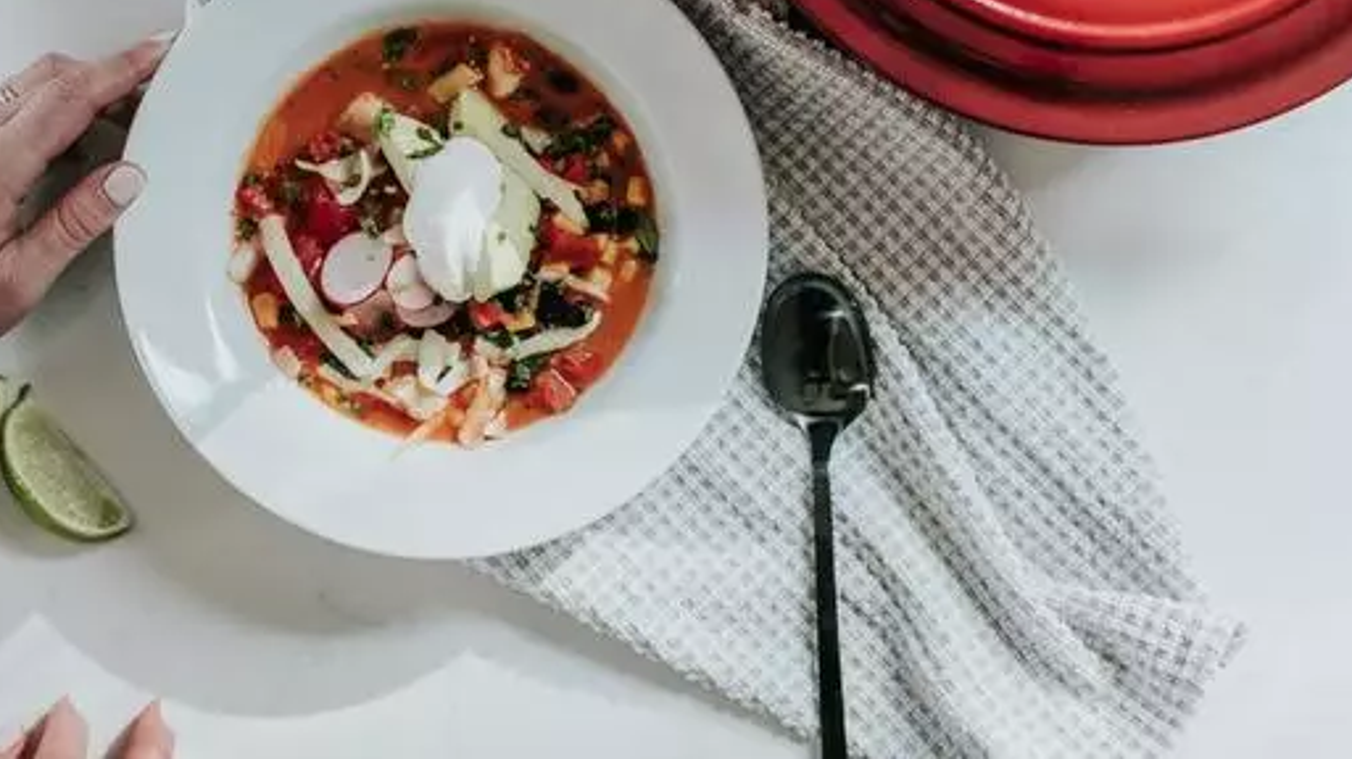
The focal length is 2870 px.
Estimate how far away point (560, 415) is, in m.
1.053
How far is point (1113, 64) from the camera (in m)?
0.916
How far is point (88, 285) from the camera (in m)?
1.094
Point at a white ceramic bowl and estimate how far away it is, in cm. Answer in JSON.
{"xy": [338, 446], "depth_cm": 105.3}
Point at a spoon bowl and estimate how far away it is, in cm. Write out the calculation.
Pixel: (818, 351)
Edges: (799, 275), (842, 428)
Size in the image = √((842 − 799)² + (428 − 275)²) = 159 px
True size ≈ 5.8 cm
Depth = focal length × true size / size in the image = 2870 × 5.8 / 159 = 104.7 cm
